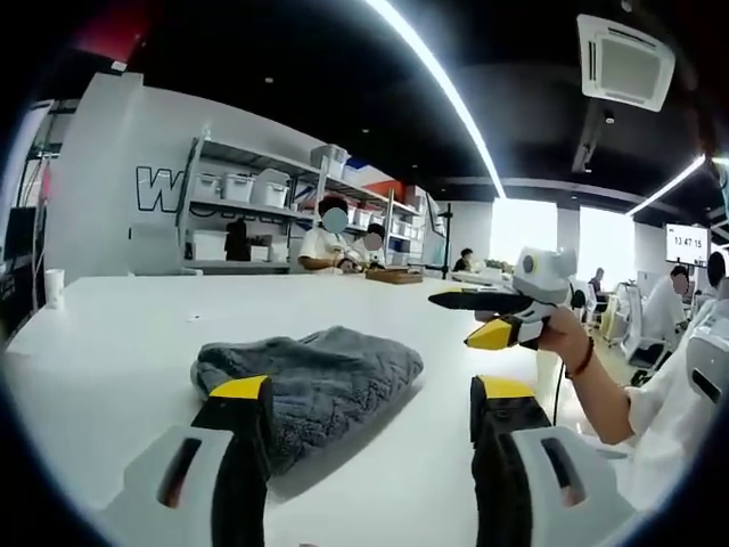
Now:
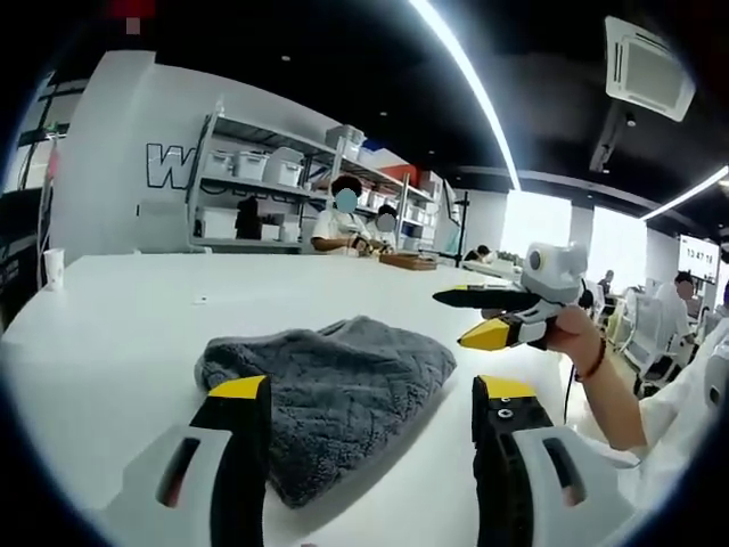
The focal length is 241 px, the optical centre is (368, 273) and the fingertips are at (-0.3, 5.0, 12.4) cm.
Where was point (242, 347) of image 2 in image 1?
[229, 351]
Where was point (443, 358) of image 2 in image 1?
[408, 359]
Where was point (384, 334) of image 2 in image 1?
[355, 340]
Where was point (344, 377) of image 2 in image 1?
[314, 374]
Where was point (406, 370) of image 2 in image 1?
[369, 368]
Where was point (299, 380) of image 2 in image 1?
[276, 376]
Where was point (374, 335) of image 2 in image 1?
[346, 341]
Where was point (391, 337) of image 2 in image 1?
[360, 342]
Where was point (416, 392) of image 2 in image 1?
[376, 386]
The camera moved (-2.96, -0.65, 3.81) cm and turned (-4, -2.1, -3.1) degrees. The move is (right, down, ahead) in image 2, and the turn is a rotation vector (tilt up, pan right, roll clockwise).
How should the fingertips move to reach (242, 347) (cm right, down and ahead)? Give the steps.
Same point in image 1: (229, 351)
Lens distortion: too large to triangulate
Depth ≈ 17.6 cm
Right of the camera ≈ -10.6 cm
Down from the camera ≈ 6.3 cm
From the fingertips = (right, down, depth) - fingertips = (-10.6, 6.3, 17.6) - (-0.3, 5.0, 12.4) = (-10.3, 1.3, 5.2) cm
Between the fingers? no
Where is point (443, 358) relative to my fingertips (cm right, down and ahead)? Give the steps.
Same point in image 1: (408, 359)
Lens distortion: too large to triangulate
Depth ≈ 25.5 cm
Right of the camera ≈ 8.6 cm
Down from the camera ≈ 9.8 cm
From the fingertips = (right, down, depth) - fingertips = (8.6, 9.8, 25.5) - (-0.3, 5.0, 12.4) = (8.9, 4.8, 13.1) cm
Between the fingers? no
